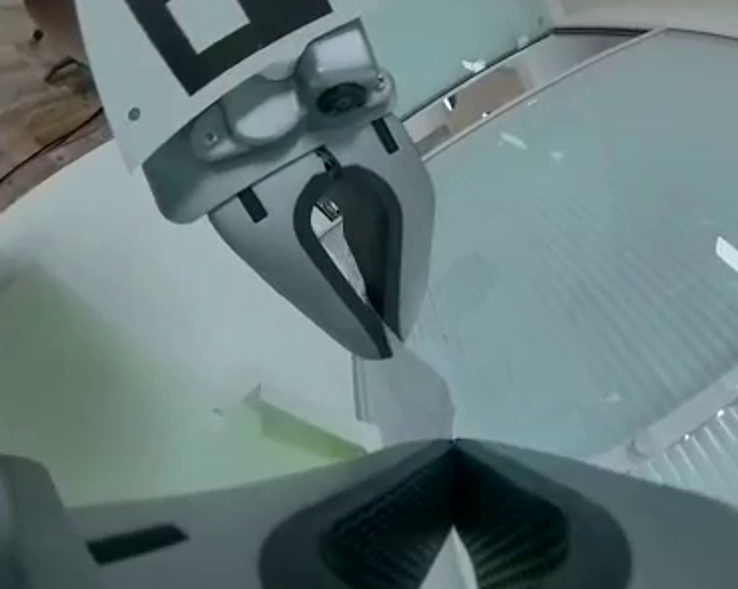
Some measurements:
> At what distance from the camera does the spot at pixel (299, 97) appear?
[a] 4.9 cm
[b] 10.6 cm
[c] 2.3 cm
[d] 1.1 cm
[b]
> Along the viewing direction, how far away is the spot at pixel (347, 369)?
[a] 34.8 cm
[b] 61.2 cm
[b]
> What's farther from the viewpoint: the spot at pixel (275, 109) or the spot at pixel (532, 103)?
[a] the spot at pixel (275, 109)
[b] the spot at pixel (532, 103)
[b]
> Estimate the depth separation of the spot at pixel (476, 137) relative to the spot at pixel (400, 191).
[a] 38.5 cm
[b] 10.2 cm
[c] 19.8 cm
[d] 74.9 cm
[d]
